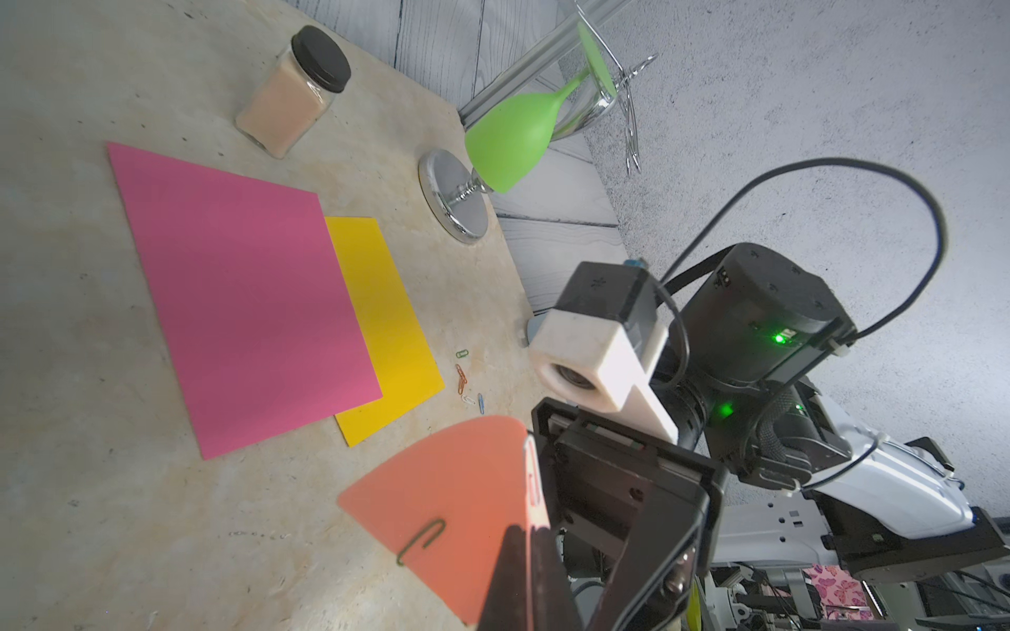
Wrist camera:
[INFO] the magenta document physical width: 147 millimetres
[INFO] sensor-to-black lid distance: 281 millimetres
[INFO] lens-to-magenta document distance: 272 millimetres
